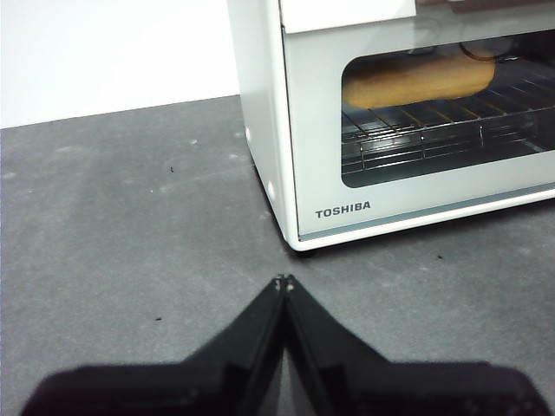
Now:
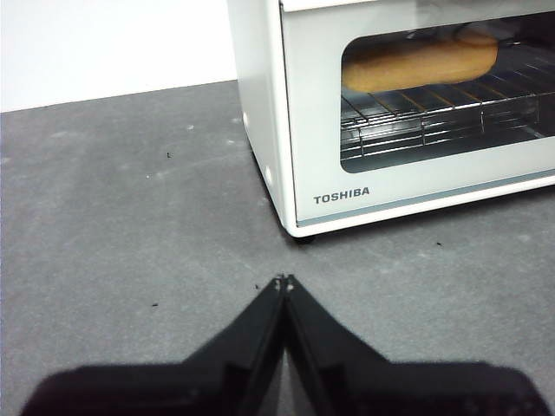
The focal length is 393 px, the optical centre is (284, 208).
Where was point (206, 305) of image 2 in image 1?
[209, 319]
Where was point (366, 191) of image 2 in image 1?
[367, 206]
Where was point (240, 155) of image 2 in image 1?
[243, 169]
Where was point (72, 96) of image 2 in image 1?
[77, 111]
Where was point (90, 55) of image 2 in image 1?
[96, 72]
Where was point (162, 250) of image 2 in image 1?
[166, 264]
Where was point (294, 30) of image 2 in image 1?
[295, 51]
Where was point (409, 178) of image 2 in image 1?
[410, 193]
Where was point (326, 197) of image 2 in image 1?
[328, 211]
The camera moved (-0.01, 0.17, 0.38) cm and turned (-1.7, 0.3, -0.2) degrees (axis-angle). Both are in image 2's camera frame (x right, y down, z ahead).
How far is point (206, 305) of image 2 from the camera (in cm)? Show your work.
Match in image 1: (209, 319)
Lens distortion: small
Corrected for the turn = (209, 319) rotated by (1.7, -0.3, 0.2) degrees = (207, 306)
Parallax in x = 207 − 206 = 1 px, too small to triangulate
Estimated depth ≈ 27.0 cm
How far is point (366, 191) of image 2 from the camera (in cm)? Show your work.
Match in image 1: (367, 206)
Lens distortion: small
Corrected for the turn = (367, 206) rotated by (1.7, -0.3, 0.2) degrees = (365, 195)
Parallax in y = 195 − 191 = 4 px, too small to triangulate
Estimated depth ≈ 27.8 cm
